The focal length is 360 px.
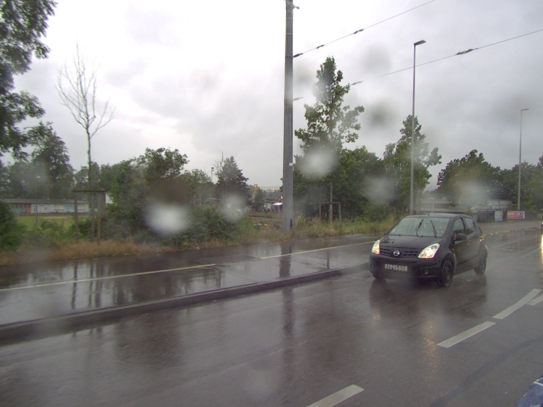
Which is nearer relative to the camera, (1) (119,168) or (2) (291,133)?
(1) (119,168)

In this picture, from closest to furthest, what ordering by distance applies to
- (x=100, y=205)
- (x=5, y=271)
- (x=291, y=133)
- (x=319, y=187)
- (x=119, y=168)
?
(x=5, y=271)
(x=100, y=205)
(x=119, y=168)
(x=291, y=133)
(x=319, y=187)

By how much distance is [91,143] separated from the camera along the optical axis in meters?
9.78

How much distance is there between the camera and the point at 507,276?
8.41m

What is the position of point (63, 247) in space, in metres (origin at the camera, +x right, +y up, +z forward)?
(-5.20, -1.06, 8.80)

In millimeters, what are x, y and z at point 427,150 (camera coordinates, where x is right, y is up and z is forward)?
(11618, 3770, 27307)

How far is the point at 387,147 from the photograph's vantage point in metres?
78.0

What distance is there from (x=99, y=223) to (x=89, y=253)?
2475 mm

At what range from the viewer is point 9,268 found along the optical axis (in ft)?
25.4

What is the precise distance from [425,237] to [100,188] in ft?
27.9

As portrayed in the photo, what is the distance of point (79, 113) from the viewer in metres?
9.26

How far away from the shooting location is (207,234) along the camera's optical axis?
11.7m

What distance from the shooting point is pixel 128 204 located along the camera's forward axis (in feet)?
35.5

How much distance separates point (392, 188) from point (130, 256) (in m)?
62.8

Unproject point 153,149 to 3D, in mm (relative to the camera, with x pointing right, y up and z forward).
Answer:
(-3573, 1569, 10770)

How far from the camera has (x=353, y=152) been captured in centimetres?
1787

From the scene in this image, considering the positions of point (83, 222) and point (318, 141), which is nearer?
point (83, 222)

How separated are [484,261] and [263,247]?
23.0 feet

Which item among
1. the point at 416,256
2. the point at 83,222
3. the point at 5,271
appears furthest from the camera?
the point at 83,222

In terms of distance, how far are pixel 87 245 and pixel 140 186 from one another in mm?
2170

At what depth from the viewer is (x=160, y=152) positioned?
11.0 meters

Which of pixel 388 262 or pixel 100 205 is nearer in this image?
pixel 388 262

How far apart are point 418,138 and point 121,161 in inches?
896
